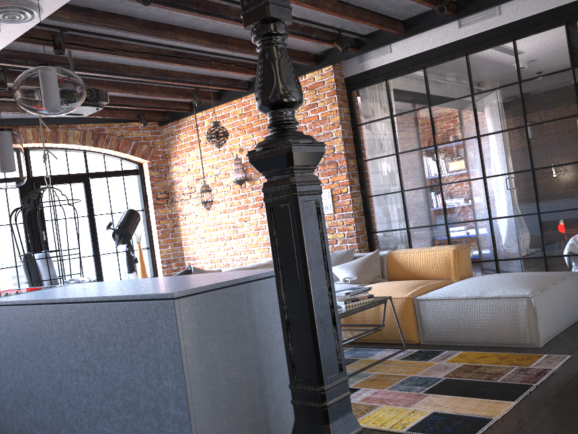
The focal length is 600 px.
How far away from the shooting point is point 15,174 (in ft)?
11.3

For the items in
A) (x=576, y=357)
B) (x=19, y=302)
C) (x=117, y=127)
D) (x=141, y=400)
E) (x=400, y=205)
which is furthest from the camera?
(x=117, y=127)

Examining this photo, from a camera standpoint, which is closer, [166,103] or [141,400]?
[141,400]

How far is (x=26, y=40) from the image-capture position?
4387 mm

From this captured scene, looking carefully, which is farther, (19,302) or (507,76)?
(507,76)

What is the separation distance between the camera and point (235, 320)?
2.10m

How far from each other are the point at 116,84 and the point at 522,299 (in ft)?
14.5

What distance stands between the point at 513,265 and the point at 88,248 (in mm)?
41519

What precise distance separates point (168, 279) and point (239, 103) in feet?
15.1

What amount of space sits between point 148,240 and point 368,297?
4.69 m

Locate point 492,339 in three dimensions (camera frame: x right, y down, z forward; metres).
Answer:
(1.38, 0.83, 4.04)

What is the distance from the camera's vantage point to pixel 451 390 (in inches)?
125

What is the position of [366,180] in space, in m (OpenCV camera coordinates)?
(0.81, -0.38, 6.17)

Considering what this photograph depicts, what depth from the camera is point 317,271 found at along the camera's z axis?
197cm

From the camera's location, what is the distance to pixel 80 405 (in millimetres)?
2371

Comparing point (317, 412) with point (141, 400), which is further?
point (141, 400)

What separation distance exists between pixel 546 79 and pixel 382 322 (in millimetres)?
2501

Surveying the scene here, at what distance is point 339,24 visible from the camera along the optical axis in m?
5.34

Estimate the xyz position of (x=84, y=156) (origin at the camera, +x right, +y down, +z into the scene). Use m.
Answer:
(-2.66, -0.78, 7.77)

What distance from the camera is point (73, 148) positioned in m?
7.65

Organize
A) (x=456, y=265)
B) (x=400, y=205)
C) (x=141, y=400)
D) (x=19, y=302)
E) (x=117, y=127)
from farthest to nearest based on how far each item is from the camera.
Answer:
(x=117, y=127) → (x=400, y=205) → (x=456, y=265) → (x=19, y=302) → (x=141, y=400)

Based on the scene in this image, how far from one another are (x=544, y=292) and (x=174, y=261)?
5.14 m

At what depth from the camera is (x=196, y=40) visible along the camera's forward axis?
4.94 metres
